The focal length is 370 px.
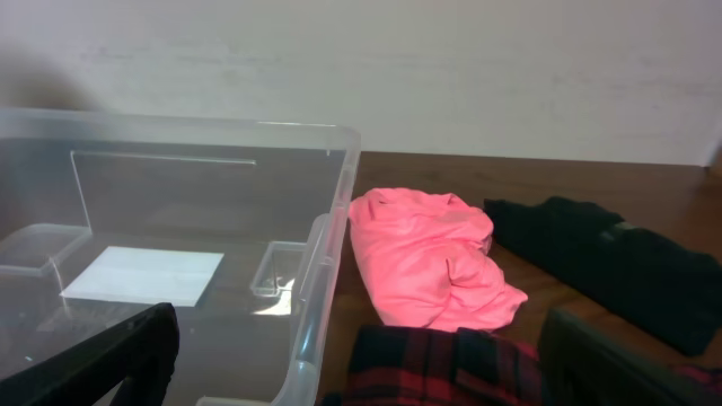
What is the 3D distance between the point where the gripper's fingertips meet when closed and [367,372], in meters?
0.139

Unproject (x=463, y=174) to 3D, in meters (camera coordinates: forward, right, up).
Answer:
(0.547, 0.157, 0.041)

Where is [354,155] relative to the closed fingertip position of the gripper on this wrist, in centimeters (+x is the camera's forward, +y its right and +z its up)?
(17.9, -0.2, 6.9)

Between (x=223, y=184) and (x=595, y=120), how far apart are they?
56.3 centimetres

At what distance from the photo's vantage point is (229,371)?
0.840 ft

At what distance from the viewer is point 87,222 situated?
385 millimetres

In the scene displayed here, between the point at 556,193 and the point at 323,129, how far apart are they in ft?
1.209

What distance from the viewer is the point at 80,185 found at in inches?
13.93

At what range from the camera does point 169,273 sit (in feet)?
1.096

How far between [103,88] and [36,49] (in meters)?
0.099

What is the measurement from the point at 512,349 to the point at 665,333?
0.521 feet

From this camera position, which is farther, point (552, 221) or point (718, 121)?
point (718, 121)

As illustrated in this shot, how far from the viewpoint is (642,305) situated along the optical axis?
0.306 m

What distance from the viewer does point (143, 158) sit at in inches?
12.92

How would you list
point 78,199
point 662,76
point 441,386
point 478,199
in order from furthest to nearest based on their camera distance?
1. point 662,76
2. point 478,199
3. point 78,199
4. point 441,386

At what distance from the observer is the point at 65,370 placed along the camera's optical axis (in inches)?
2.40

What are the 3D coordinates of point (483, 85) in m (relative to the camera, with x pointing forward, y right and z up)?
(0.552, 0.190, 0.176)

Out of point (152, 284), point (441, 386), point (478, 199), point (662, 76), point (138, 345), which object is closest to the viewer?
point (138, 345)

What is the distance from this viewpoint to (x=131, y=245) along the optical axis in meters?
0.369

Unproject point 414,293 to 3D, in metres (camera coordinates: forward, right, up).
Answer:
(0.289, 0.045, -0.073)

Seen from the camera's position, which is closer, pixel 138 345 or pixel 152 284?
pixel 138 345

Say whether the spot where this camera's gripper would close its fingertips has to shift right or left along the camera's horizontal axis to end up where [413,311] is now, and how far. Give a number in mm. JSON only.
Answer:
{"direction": "right", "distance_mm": 44}

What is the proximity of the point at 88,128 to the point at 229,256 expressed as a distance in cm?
16.9

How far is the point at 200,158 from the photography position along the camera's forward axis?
1.069ft

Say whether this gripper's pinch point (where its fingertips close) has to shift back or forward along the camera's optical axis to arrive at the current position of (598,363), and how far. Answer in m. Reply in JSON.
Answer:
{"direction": "back", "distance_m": 0.022}

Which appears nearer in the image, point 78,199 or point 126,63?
point 78,199
